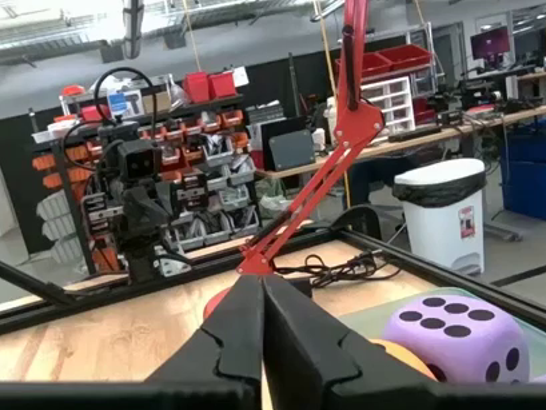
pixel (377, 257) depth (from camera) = 68 centimeters
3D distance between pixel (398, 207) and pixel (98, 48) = 379 centimeters
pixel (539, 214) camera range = 300 centimeters
